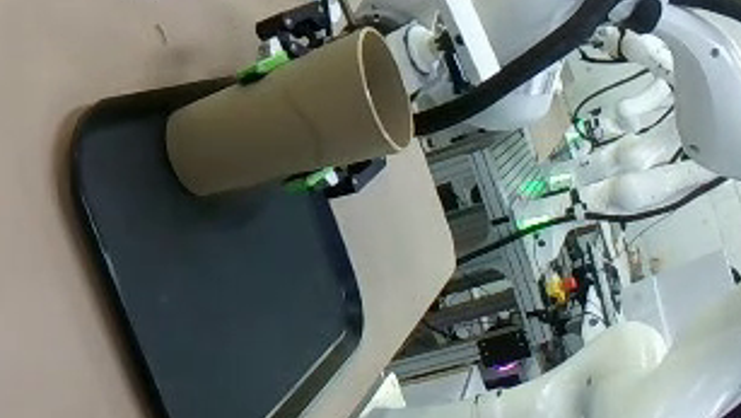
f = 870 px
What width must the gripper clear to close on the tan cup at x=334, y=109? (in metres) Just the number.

0.067

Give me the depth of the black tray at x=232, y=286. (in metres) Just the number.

0.639

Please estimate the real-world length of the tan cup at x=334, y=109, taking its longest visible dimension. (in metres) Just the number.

0.170

